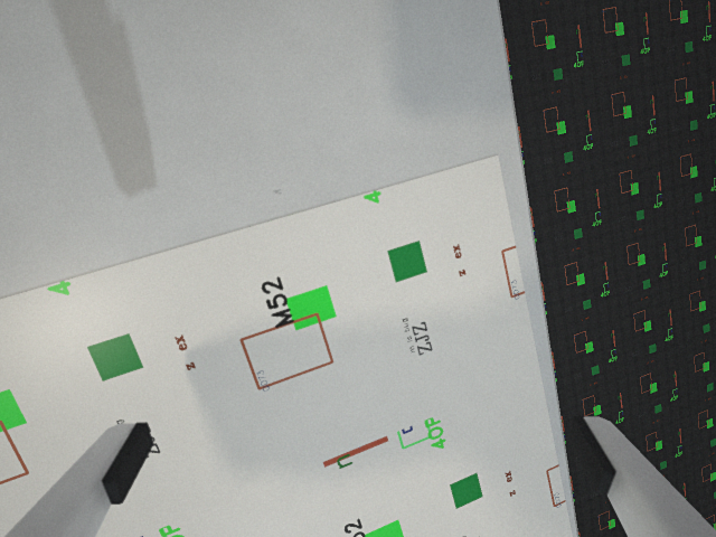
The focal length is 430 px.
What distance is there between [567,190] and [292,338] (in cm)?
117.2

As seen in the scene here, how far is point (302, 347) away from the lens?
12.4 centimetres

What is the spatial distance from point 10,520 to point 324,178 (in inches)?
4.80

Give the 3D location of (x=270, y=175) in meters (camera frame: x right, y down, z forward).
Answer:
(-0.023, -0.025, 0.115)

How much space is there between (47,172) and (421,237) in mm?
96

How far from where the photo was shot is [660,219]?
119.9 centimetres

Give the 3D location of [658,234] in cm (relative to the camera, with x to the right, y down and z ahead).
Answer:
(86.6, -9.9, 120.5)

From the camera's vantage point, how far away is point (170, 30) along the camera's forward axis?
105 millimetres

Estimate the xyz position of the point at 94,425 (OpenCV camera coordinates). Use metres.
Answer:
(-0.069, 0.041, 0.116)

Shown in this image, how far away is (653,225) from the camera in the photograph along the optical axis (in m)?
1.197

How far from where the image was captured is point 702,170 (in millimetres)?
1203

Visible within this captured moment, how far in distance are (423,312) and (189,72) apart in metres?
0.091

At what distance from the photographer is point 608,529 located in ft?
4.412

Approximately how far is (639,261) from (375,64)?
1355 millimetres

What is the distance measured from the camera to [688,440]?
1.361 m

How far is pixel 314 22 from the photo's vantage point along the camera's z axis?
0.366 ft

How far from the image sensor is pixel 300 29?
0.111 m
